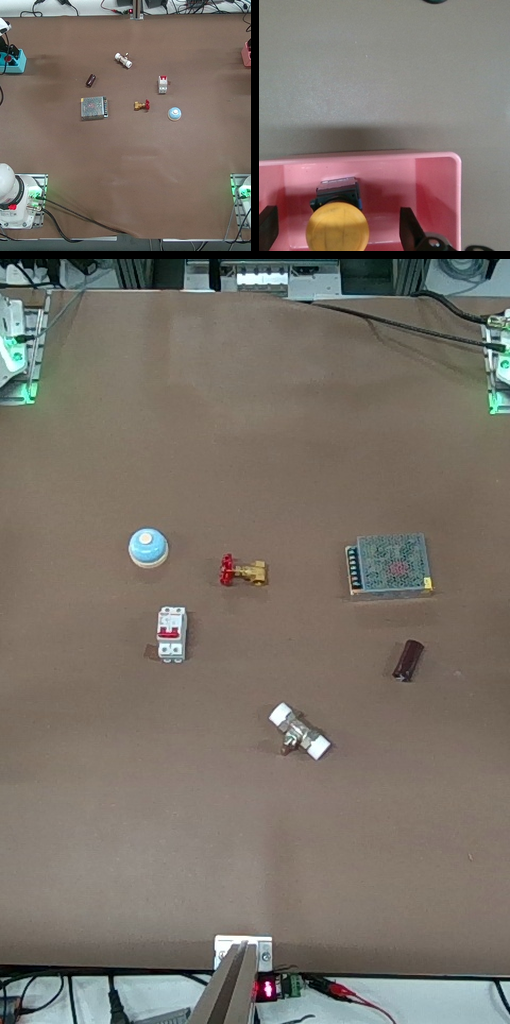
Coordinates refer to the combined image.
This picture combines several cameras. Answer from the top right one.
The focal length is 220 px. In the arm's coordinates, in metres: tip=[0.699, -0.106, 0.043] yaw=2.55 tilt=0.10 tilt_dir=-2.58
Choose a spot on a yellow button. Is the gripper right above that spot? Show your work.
Yellow button: at (338, 232)
Going straight down, the gripper lands at: (340, 213)
Offset right in the picture: about -0.001 m
Offset up in the picture: about 0.002 m
Picture right, in the arm's axes = (cos(yaw), sin(yaw)) = (cos(2.55), sin(2.55)) = (-0.830, 0.558)
Picture up, in the arm's axes = (-sin(yaw), cos(yaw)) = (-0.558, -0.830)
Move = offset right * picture right + offset up * picture up = -0.001 * (-0.830, 0.558) + 0.002 * (-0.558, -0.830) = (0.000, -0.002) m
Goal = tip + move = (0.699, -0.106) + (0.000, -0.002) = (0.699, -0.108) m
Length of the move = sqrt(0.000^2 + (-0.002)^2) = 0.002 m
Lined up (within 0.02 m)? 0.002 < 0.02, so yes
